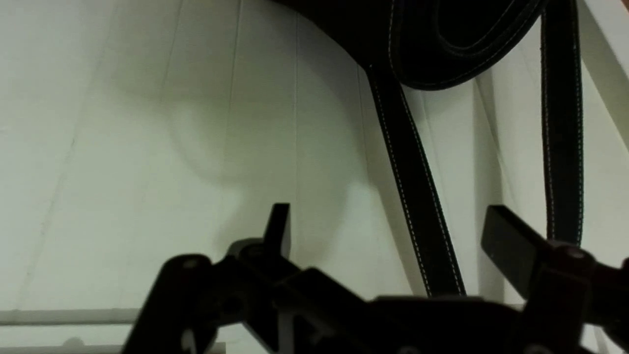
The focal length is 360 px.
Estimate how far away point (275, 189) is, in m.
0.393
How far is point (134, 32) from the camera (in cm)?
46.3
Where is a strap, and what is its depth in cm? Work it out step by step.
Pixel: (435, 256)
Endpoints: (397, 186), (431, 176)
Size in pixels = √((431 - 397)² + (186 - 176)²) = 35 px
Real size ≈ 3.2 cm
Distance = focal length · real size / size in pixels = 360 · 3.2 / 35 = 32.9 cm
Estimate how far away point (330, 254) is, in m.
0.369
